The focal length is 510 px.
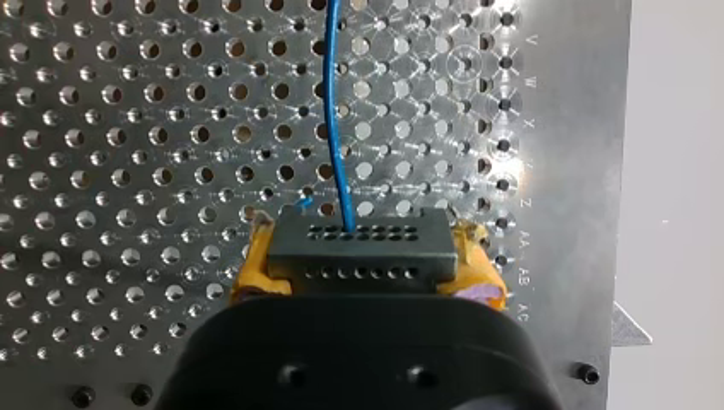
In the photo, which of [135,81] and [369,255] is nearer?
[369,255]

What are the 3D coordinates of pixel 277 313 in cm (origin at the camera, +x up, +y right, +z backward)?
(-1.6, -1.5, -8.8)

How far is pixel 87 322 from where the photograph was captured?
0.28m

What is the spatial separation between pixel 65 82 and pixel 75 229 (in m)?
0.07

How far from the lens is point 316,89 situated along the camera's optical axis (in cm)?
26.4

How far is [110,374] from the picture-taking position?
0.943 feet

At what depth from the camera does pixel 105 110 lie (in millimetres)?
260

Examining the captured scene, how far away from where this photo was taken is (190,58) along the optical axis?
25.8 cm

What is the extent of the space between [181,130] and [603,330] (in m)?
0.25

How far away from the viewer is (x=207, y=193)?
0.27 metres

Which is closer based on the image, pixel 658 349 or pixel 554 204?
pixel 554 204

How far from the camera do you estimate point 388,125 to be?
0.876 feet

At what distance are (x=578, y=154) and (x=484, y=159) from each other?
0.05 metres

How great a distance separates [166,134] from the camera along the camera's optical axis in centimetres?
26.6

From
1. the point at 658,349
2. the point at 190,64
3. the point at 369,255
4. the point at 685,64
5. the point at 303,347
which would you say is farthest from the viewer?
the point at 658,349

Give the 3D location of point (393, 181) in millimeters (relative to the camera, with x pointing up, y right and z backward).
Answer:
(20, 16, -273)

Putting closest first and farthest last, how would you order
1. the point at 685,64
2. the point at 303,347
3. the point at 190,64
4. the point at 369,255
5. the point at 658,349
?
the point at 303,347, the point at 369,255, the point at 190,64, the point at 685,64, the point at 658,349

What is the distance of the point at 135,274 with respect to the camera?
0.28 meters

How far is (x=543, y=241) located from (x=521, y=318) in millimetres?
45

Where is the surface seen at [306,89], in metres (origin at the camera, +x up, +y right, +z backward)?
(0.066, -0.029, -0.262)

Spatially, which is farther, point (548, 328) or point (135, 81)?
point (548, 328)

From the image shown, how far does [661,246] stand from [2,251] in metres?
0.36

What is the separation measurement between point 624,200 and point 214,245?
23.0cm
